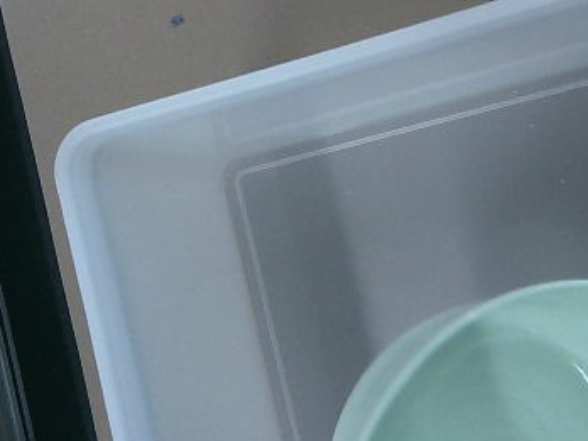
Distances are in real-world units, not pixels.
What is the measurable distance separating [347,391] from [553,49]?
0.475ft

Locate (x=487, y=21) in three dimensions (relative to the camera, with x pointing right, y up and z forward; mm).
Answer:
(46, 47, 183)

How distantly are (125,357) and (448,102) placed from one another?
14.6 centimetres

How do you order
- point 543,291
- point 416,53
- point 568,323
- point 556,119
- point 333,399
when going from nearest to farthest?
point 416,53 < point 543,291 < point 568,323 < point 556,119 < point 333,399

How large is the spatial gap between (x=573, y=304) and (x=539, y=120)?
7.1 centimetres

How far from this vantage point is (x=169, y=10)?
0.31 metres

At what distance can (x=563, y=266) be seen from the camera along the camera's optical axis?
27.8 centimetres

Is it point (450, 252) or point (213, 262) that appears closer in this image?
point (450, 252)

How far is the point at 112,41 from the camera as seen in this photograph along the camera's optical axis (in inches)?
12.65

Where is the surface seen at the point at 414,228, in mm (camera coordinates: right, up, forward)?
(44, -3, 291)

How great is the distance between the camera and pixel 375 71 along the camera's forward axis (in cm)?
20.5

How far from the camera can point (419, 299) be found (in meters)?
0.29

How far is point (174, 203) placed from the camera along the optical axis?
0.31 m

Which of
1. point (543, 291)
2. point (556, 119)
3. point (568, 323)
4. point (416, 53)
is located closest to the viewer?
point (416, 53)

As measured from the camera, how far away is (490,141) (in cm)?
28.2

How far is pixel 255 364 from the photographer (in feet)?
1.02

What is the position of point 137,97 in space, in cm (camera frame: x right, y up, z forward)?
(-6.5, 5.1, 32.0)

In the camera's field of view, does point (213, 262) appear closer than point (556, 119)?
No

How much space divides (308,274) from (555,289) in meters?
0.10

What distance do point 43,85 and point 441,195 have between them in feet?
0.57

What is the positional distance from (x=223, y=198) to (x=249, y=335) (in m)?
0.05

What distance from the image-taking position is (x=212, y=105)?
0.21 meters
